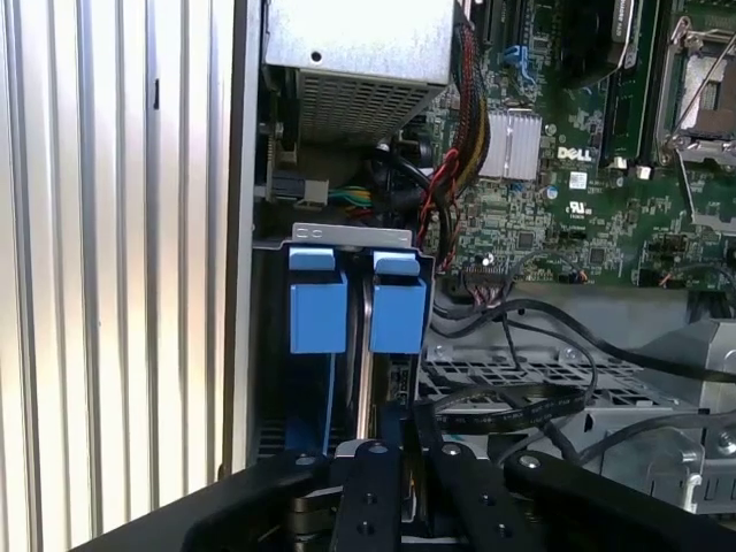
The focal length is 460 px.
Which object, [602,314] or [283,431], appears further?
[602,314]

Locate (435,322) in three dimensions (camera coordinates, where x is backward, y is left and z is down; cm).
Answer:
(-32.8, -4.9, 2.9)

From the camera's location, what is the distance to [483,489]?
89 millimetres

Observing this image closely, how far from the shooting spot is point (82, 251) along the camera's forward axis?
0.292 meters

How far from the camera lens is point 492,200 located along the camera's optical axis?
12.31 inches

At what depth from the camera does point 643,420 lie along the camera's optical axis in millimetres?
258

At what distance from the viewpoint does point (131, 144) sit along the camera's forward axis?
29.1 cm

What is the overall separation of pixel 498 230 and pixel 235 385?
0.223 m

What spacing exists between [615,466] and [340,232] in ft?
0.687

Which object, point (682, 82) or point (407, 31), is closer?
point (407, 31)

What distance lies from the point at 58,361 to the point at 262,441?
16.1cm

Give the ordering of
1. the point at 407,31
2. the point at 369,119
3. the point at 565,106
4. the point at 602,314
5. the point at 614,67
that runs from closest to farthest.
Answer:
the point at 407,31 < the point at 369,119 < the point at 614,67 < the point at 565,106 < the point at 602,314

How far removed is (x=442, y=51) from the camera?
0.504 ft

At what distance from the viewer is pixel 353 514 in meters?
0.080

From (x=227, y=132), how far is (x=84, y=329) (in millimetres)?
161

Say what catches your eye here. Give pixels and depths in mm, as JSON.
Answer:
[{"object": "disk", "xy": [366, 346], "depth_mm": 179}]

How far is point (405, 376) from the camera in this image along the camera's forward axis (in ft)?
0.598

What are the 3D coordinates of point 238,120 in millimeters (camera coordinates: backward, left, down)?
(-144, 41, -51)
